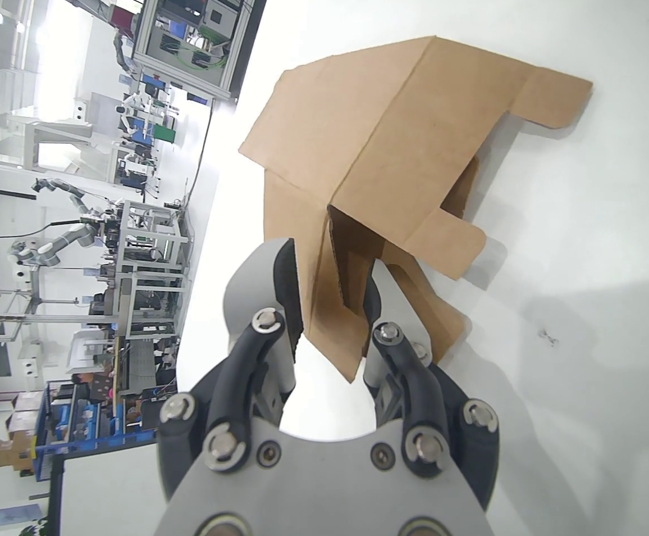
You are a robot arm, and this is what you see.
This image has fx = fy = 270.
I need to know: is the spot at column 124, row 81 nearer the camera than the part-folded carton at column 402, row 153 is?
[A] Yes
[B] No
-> [B] No
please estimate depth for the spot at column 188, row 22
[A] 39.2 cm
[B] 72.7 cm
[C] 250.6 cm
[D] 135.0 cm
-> [C] 250.6 cm
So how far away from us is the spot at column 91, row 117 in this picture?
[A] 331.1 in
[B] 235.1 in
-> [B] 235.1 in
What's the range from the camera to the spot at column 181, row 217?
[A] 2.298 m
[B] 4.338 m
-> [B] 4.338 m
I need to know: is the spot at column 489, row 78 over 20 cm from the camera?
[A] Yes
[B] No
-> [B] No
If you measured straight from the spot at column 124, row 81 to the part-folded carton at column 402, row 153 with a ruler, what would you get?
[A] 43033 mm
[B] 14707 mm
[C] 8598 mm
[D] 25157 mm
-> [C] 8598 mm
